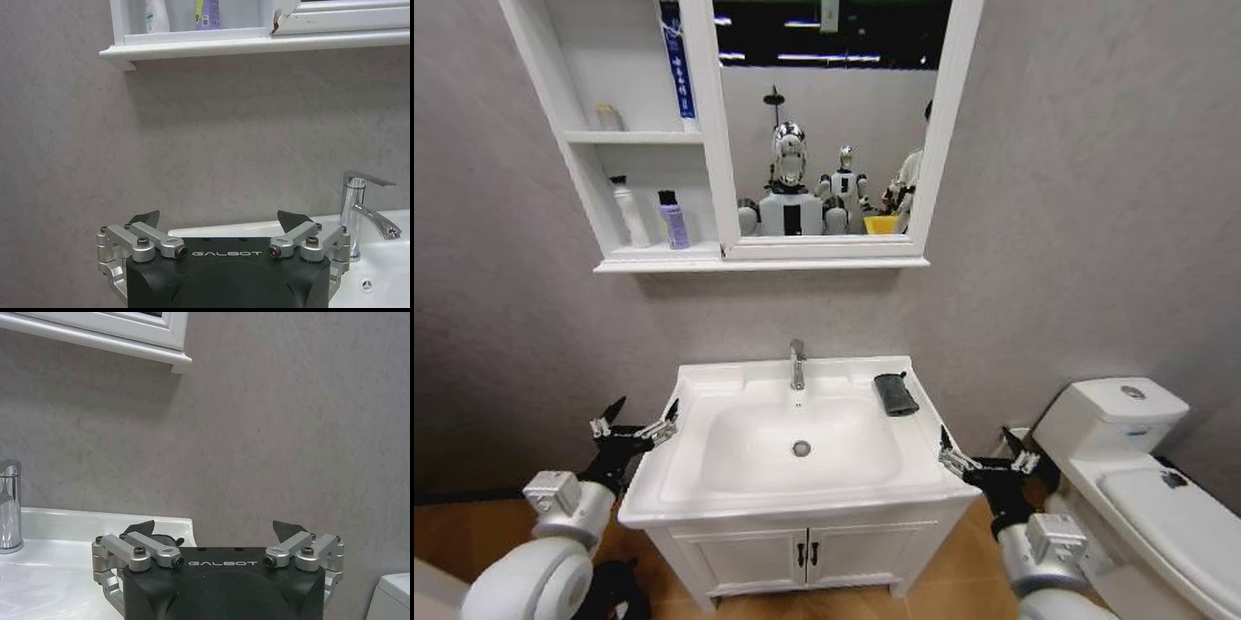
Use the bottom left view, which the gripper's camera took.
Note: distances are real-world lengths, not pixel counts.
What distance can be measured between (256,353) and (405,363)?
469 mm

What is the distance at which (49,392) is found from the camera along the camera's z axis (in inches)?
21.76

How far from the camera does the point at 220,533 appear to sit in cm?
71.4

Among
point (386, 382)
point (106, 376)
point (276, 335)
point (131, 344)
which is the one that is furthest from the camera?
point (386, 382)

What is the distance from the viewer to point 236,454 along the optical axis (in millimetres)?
677

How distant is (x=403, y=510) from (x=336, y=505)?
273mm

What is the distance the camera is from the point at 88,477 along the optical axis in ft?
1.987

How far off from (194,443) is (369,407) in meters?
0.535

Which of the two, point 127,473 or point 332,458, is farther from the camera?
point 332,458

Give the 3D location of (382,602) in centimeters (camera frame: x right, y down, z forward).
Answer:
(61.0, 45.7, 84.0)

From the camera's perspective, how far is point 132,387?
587 millimetres

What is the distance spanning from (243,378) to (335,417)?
30.1 centimetres

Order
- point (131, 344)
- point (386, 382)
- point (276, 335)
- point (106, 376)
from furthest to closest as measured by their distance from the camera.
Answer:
point (386, 382), point (276, 335), point (106, 376), point (131, 344)

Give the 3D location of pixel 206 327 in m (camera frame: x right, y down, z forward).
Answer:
(0.011, -0.338, 0.596)

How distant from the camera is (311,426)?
706mm

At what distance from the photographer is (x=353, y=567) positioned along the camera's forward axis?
0.840 m

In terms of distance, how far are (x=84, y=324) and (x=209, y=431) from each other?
0.349 metres

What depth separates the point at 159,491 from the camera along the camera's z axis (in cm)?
65.1

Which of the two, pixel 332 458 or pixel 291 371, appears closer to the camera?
pixel 291 371

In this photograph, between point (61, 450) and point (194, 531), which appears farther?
point (194, 531)

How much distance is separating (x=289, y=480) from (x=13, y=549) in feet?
2.288

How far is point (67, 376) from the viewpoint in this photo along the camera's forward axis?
0.553 m

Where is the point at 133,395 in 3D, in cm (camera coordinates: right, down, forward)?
(-16.2, -17.3, 59.1)
